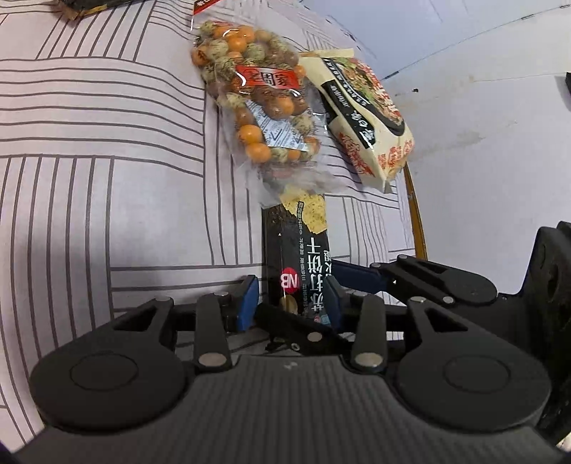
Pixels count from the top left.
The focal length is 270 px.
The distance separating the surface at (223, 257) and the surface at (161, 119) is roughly 9 centimetres.
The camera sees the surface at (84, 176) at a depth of 10 centimetres.
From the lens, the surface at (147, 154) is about 13 centimetres away.
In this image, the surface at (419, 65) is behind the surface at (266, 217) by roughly 113 centimetres.
